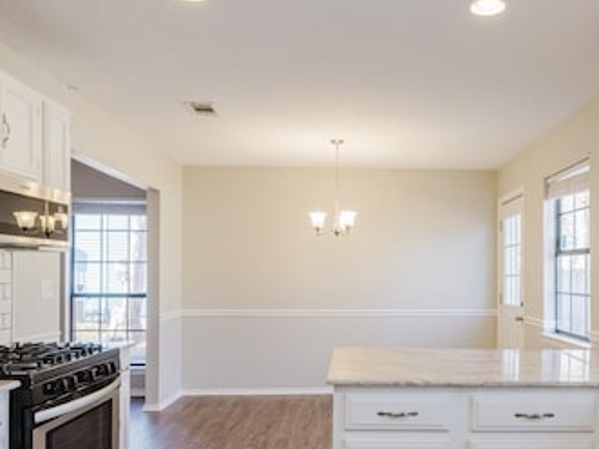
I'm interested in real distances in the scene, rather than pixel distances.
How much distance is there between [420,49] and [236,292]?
3883 mm

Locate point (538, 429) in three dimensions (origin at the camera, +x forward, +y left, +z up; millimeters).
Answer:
(2054, -901, -776)

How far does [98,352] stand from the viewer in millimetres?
2880

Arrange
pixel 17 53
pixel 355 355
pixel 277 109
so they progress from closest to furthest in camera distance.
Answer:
1. pixel 355 355
2. pixel 17 53
3. pixel 277 109

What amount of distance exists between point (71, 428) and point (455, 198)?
4.68 metres

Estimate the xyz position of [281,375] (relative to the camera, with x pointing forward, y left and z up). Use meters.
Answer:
(6.22, 0.18, -1.61)

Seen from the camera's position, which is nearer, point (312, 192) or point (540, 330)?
point (540, 330)

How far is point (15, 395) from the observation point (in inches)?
88.4

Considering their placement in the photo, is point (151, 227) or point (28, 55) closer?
point (28, 55)

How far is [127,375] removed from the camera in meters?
3.42

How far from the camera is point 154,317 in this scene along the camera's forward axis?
18.7 ft

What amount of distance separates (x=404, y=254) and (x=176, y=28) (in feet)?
12.7

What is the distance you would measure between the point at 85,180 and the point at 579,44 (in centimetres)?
514

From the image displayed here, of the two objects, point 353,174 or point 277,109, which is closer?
point 277,109

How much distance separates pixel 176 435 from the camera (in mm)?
4775

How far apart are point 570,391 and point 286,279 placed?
14.4 ft

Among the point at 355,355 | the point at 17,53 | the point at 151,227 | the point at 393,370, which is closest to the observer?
the point at 393,370

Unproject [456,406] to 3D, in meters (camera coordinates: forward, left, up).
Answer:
(2.11, -0.60, -0.69)

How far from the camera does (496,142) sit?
4.95 metres

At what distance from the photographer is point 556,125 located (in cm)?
437

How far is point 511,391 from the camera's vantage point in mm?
2081

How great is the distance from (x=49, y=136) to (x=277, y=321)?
11.5 ft

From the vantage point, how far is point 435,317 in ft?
20.1
